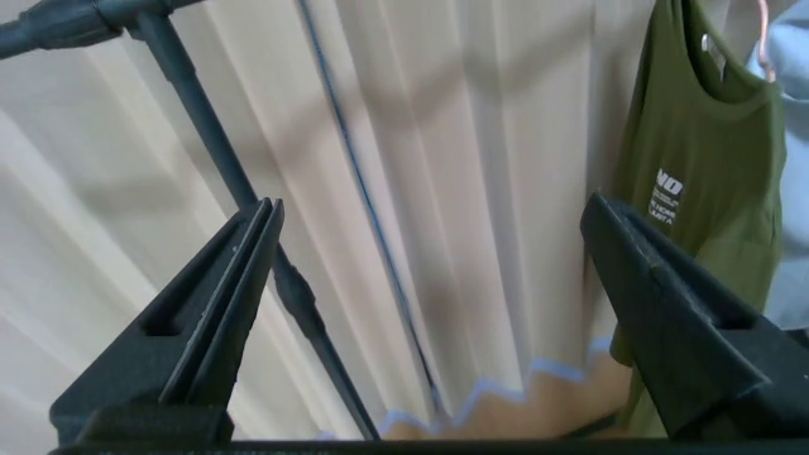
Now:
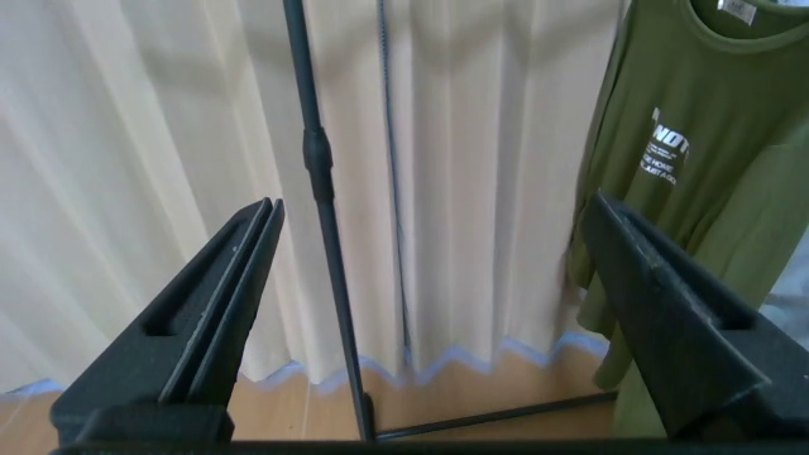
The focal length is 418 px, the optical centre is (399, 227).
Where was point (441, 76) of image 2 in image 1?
[409, 133]
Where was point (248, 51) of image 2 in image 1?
[193, 164]
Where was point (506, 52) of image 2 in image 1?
[474, 98]
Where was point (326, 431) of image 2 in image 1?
out of view
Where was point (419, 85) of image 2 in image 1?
[387, 151]
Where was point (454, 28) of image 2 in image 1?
[412, 82]
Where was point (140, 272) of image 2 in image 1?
hidden
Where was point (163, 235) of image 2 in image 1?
hidden
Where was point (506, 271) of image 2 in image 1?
[519, 299]
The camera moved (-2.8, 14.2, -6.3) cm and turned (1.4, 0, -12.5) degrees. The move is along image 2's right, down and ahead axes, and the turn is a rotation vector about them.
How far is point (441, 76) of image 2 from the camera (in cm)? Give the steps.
Match in image 1: (409, 133)
Lens distortion: small
Corrected for the turn = (409, 133) rotated by (-1.4, 0, 12.5) degrees = (428, 148)
Parallax in y = 148 - 76 = 72 px
Pixels from centre = 148 - 227 = -79 px
Depth = (focal length * move down - pixels from centre * move ahead) / parallax = (418 * 14.2 - (-79) * (-6.3)) / 72 = (5935.6 - 497.7) / 72 = 5437.9 / 72 = 75.5 cm
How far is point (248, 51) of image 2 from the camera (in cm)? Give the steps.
Match in image 1: (193, 164)
Lens distortion: small
Corrected for the turn = (193, 164) rotated by (-1.4, 0, 12.5) degrees = (211, 132)
Parallax in y = 132 - 51 = 81 px
Pixels from centre = 132 - 227 = -95 px
Depth = (focal length * move down - pixels from centre * move ahead) / parallax = (418 * 14.2 - (-95) * (-6.3)) / 81 = (5935.6 - 598.5) / 81 = 5337.1 / 81 = 65.9 cm
